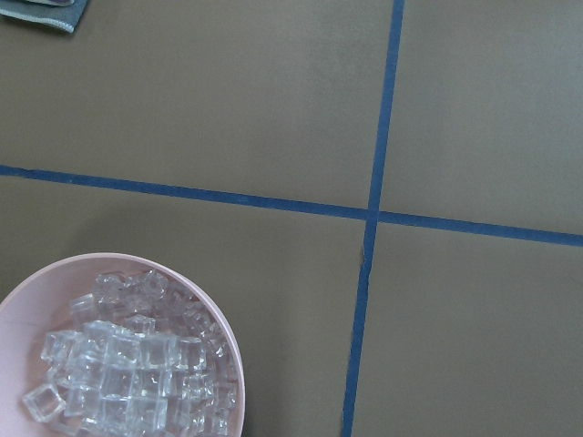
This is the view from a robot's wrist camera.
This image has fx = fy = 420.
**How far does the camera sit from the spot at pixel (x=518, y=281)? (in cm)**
37

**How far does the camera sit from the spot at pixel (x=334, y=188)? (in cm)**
39

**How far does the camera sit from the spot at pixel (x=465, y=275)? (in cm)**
38

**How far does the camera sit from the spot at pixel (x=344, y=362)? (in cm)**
38

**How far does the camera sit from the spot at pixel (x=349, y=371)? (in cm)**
38

